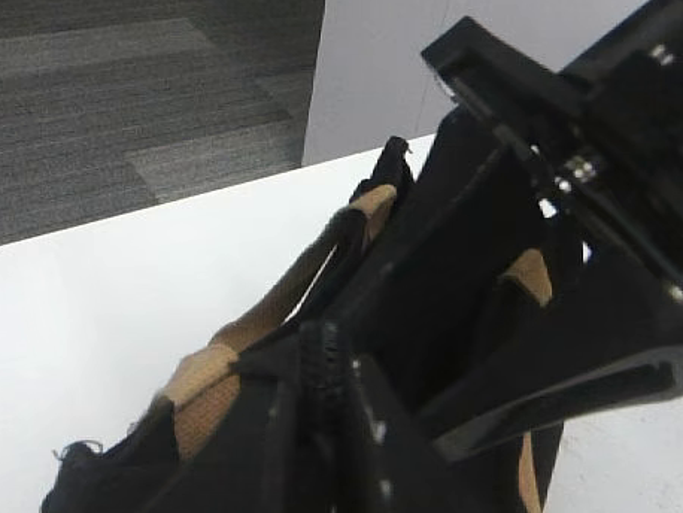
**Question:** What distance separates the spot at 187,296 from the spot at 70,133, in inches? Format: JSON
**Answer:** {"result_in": 65.3}

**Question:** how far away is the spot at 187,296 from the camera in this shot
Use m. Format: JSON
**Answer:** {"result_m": 0.503}

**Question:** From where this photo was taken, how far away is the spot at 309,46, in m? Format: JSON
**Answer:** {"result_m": 2.535}

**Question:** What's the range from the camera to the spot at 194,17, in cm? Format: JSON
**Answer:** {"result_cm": 261.6}

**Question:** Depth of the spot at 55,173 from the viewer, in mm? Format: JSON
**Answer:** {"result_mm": 1845}

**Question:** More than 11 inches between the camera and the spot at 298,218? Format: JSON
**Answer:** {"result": true}

